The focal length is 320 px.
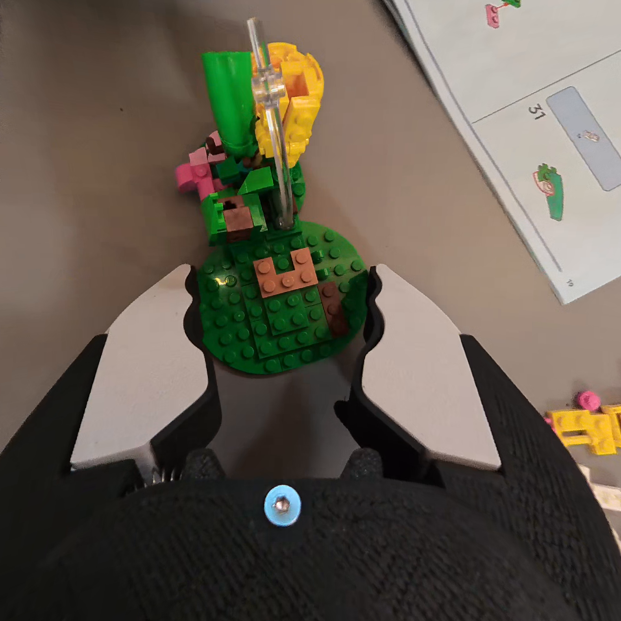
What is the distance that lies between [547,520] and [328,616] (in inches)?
1.55

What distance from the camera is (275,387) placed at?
14.2cm

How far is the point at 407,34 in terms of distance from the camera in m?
0.152

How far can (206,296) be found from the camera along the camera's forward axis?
0.133 meters

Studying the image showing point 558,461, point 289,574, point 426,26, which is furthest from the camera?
point 426,26

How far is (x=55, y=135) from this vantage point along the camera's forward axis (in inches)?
5.37

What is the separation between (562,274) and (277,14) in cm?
18.9

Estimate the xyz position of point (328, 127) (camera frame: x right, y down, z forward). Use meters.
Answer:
(0.007, -0.090, 0.150)

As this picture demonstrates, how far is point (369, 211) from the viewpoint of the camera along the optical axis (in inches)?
5.90

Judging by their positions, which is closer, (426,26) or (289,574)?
(289,574)

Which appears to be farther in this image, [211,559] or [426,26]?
[426,26]

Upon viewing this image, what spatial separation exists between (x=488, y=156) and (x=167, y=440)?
0.586 ft

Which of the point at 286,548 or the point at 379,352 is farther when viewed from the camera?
the point at 379,352

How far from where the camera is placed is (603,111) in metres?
0.162

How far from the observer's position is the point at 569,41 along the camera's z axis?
16.2 centimetres

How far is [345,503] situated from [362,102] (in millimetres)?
168

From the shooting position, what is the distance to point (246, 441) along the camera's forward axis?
14.0cm

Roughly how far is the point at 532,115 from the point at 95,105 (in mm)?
215

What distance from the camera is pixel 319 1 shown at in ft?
0.498

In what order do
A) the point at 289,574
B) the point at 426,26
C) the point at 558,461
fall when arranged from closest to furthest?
the point at 289,574 → the point at 558,461 → the point at 426,26

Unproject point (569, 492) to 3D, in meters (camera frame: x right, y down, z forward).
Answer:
(0.044, 0.031, 0.062)

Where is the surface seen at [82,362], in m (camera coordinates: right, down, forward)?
(-0.059, 0.013, 0.077)

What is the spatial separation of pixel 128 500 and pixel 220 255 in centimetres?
10.0
